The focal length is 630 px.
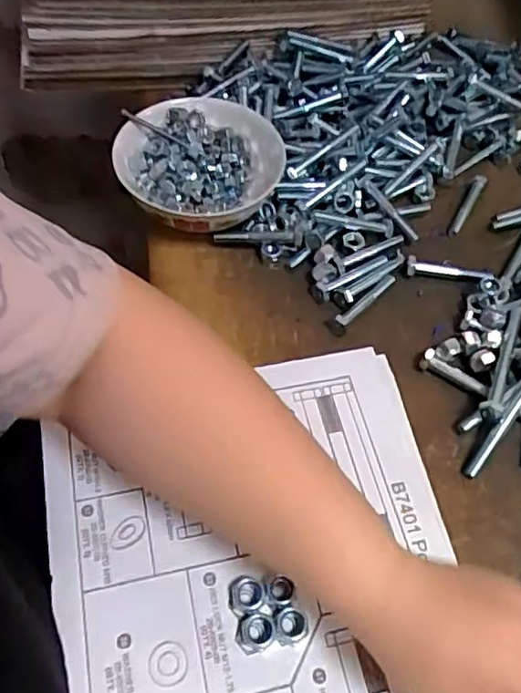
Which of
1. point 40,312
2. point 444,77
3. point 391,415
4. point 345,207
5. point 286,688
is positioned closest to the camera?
point 40,312

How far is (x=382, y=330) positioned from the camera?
0.480 metres

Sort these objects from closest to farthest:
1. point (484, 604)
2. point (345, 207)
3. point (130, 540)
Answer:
point (484, 604) < point (130, 540) < point (345, 207)

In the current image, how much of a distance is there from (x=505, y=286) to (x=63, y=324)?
362 mm

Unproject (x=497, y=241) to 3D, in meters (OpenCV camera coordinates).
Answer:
(0.207, -0.092, 0.545)

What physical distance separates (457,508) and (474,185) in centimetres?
29.9

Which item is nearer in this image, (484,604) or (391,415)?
(484,604)

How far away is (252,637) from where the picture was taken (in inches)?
13.57

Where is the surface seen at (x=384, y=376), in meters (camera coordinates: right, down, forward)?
(0.087, 0.021, 0.441)

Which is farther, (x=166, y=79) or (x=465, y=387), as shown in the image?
(x=166, y=79)

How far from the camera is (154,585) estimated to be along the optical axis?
1.174 feet

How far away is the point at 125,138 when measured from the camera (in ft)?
1.651

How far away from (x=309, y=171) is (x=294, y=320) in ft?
0.499

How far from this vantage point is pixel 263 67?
0.590 m

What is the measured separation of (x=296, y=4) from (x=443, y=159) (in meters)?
0.201

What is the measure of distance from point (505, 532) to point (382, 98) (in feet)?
1.295

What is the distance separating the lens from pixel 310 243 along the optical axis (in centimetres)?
50.4

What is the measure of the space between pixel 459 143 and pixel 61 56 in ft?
1.231

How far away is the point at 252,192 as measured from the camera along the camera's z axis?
52.7cm

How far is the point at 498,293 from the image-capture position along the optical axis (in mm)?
489

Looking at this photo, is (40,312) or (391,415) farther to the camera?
(391,415)

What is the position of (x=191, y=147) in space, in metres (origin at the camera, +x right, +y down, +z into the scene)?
(-0.056, -0.162, 0.510)

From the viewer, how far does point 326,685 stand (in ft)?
1.110
